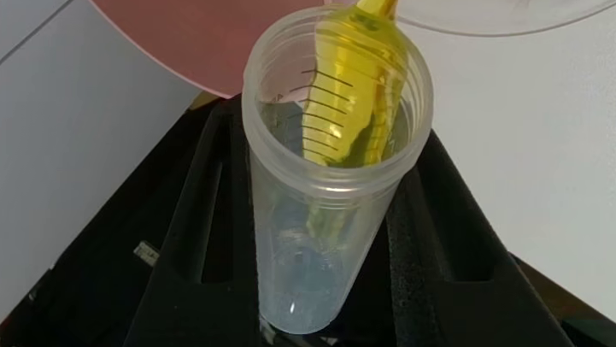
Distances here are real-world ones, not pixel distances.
- Can you measure the point at <10, 55> to the point at <201, 20>? No need to be exact.
- 0.19 m
- How far from the point at <134, 72> is the point at <223, 59>? No need to be exact.
- 0.34 m
- Find the depth of the point at <201, 20>. No need to be exact.
- 0.26 m
- Depth reading at the point at <478, 159>? No need to be exact.
- 0.32 m
